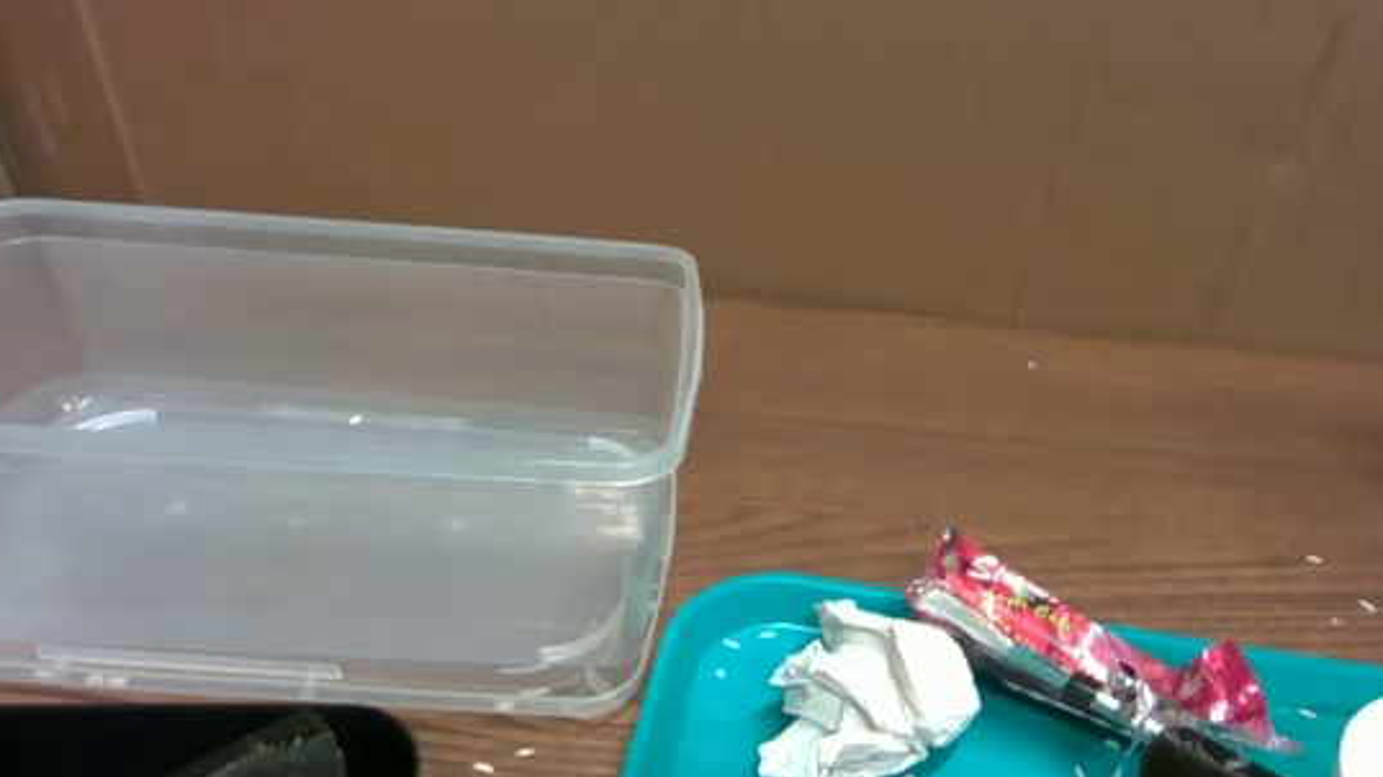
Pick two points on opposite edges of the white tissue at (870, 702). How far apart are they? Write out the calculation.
Real span ≈ 6.5 cm
Opposite edges: (776, 685), (971, 720)
Span in the image = sqrt((971 - 776)^2 + (720 - 685)^2) = 198 px
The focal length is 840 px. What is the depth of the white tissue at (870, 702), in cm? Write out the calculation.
Depth = focal length * real span / span in the image = 840 * 6.5 / 198 = 27.6 cm
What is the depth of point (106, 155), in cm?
58.5
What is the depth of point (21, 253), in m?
0.368
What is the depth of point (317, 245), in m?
0.378
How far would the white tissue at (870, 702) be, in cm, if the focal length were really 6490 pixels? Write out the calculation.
Depth = focal length * real span / span in the image = 6490 * 6.5 / 198 = 213.1 cm
